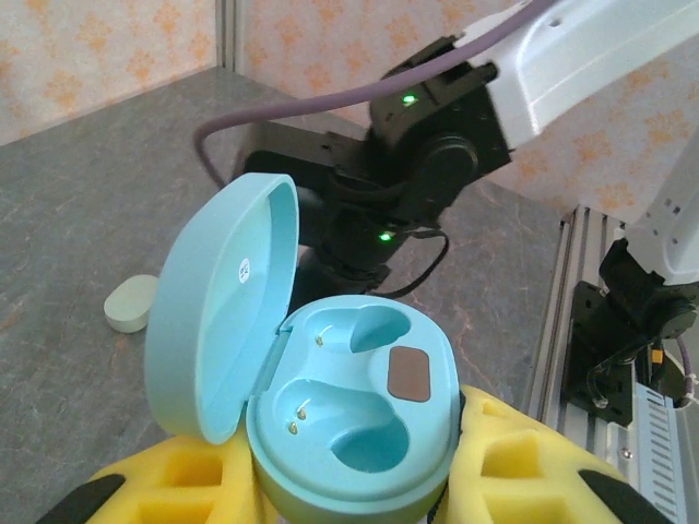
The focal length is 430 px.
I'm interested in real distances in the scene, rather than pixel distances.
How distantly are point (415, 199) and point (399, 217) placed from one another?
0.02 metres

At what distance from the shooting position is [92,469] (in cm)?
31.6

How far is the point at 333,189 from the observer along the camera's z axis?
253 mm

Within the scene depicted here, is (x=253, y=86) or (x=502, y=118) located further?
(x=253, y=86)

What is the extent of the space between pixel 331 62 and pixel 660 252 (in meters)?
0.63

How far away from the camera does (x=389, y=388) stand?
82mm

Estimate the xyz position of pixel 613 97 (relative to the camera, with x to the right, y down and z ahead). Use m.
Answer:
(0.394, -0.242, 0.623)

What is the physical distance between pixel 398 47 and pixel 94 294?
0.60 meters

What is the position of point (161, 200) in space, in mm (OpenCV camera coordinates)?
(-230, -79, 538)

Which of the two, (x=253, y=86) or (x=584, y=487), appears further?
(x=253, y=86)

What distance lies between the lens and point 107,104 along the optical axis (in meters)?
0.67

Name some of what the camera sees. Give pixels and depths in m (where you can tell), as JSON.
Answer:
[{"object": "light blue charging case", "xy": [350, 415], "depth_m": 0.081}, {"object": "open lid", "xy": [213, 317]}]

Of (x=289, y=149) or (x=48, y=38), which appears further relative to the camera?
(x=48, y=38)

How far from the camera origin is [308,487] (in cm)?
6.5

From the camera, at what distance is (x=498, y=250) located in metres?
0.60

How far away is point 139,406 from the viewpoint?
1.162 ft

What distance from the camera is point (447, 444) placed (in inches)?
2.88

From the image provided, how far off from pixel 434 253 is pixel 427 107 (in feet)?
1.17
